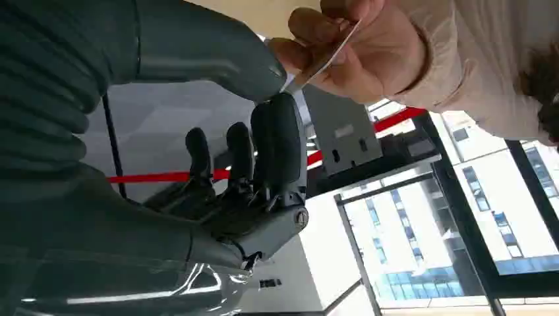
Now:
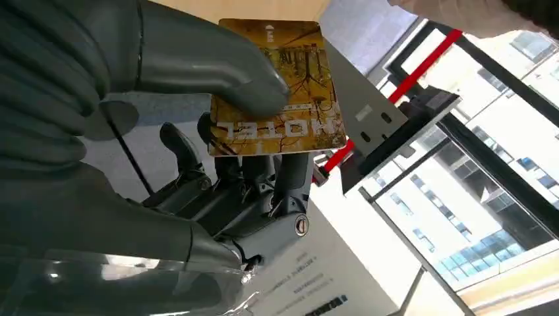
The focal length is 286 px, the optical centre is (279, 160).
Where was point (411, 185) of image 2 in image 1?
[388, 198]
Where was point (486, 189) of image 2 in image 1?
[450, 227]
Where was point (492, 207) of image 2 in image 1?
[452, 243]
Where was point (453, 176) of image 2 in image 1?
[429, 204]
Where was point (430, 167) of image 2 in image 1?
[411, 189]
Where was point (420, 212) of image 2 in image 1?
[386, 225]
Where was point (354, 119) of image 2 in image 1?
[332, 134]
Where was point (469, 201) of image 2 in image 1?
[433, 231]
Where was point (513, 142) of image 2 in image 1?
[494, 192]
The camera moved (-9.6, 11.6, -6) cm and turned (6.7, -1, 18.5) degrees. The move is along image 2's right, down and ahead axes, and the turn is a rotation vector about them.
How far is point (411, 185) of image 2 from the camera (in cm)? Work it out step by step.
Match in image 1: (388, 198)
Lens distortion: small
With the camera's turn undone = (388, 198) rotated by (-6.7, 1, -18.5) degrees = (407, 194)
Shift in y = 194 - 185 = 9 px, too small to triangulate
Depth ≈ 338.2 cm
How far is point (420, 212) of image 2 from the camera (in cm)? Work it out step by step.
Match in image 1: (386, 225)
Lens distortion: small
With the camera's turn undone = (386, 225) rotated by (-6.7, 1, -18.5) degrees = (416, 221)
Shift in y = 221 - 212 = 9 px, too small to triangulate
Depth ≈ 335.3 cm
